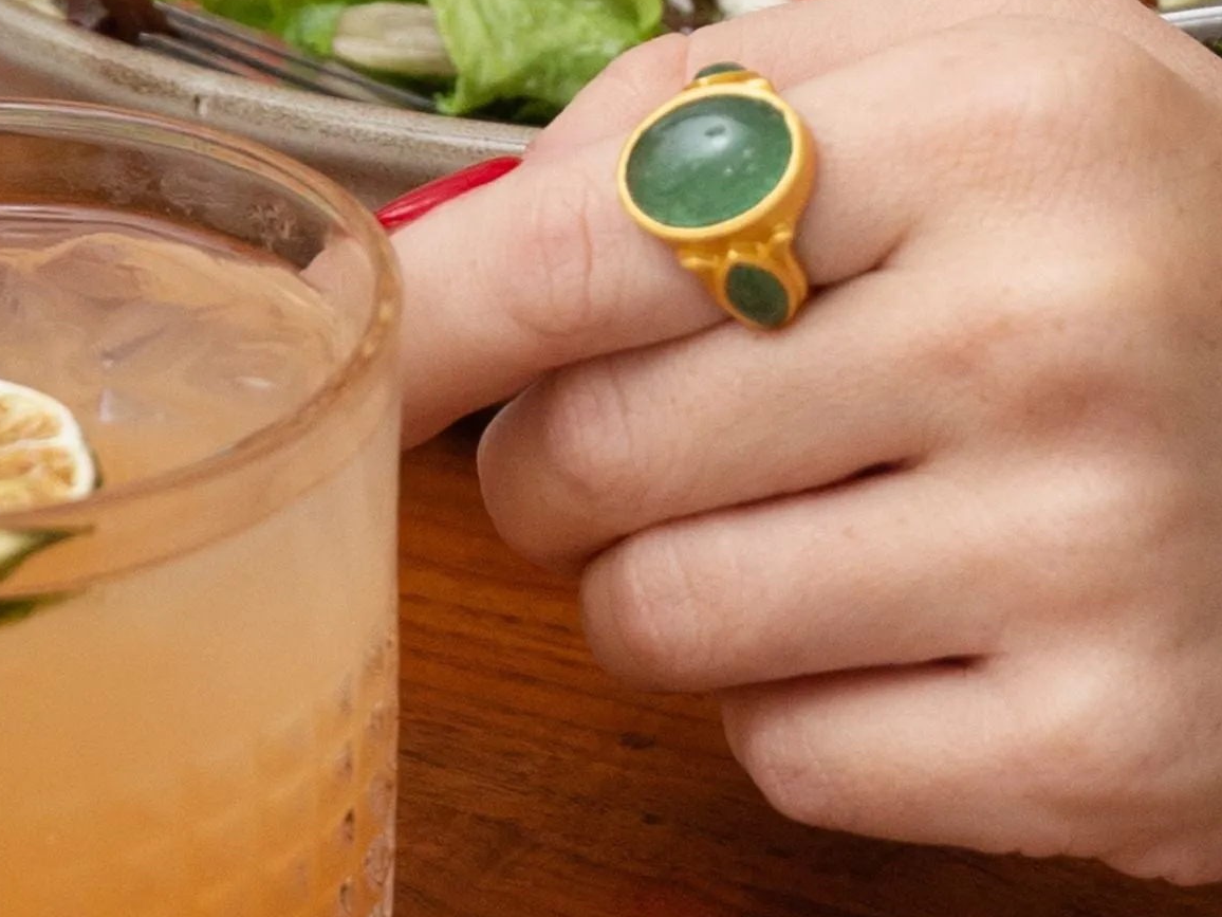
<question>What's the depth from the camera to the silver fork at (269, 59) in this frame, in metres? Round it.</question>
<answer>Estimated at 0.40 metres.</answer>
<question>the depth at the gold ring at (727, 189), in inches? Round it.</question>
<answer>The camera is 12 inches from the gold ring at (727, 189).</answer>
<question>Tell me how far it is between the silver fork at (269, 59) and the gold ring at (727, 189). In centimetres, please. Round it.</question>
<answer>roughly 11 centimetres</answer>
